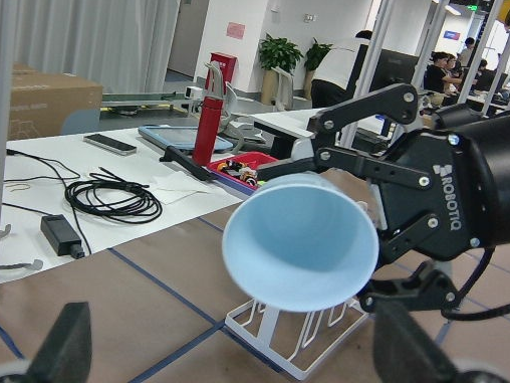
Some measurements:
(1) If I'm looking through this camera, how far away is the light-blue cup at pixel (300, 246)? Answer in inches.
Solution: 11.2 in
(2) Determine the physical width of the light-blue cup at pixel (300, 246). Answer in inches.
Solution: 3.0 in
